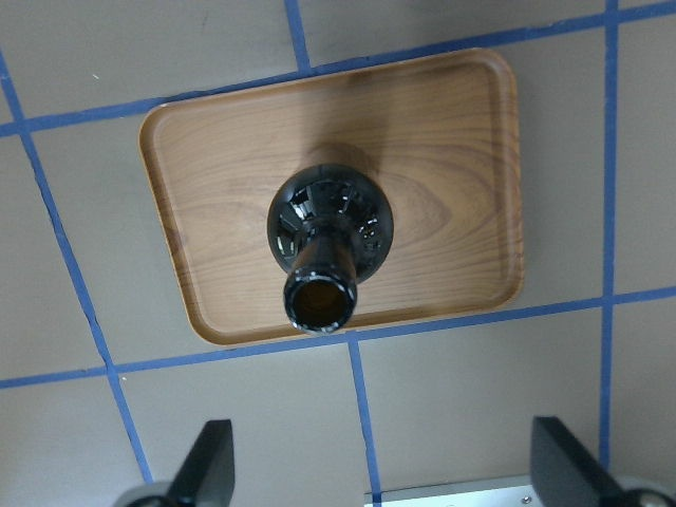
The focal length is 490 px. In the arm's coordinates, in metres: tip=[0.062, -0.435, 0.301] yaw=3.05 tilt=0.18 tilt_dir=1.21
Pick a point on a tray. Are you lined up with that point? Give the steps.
Tray: at (430, 124)
Spot straight below the gripper: (370, 232)
Error right in the image ≈ 0.049 m
Error up in the image ≈ 0.093 m
Image right, in the arm's axes = (cos(yaw), sin(yaw)) = (cos(3.05), sin(3.05)) = (-0.996, 0.091)
Image up, in the arm's axes = (-sin(yaw), cos(yaw)) = (-0.091, -0.996)
Move = error right × image right + error up × image up = 0.049 × (-0.996, 0.091) + 0.093 × (-0.091, -0.996) = (-0.057, -0.088) m
Target = tip + move = (0.062, -0.435) + (-0.057, -0.088) = (0.005, -0.523) m
Distance to move = √((-0.057)² + (-0.088)²) = 0.105 m
Lined up (within 0.02 m)? 0.105 ≥ 0.02, so no
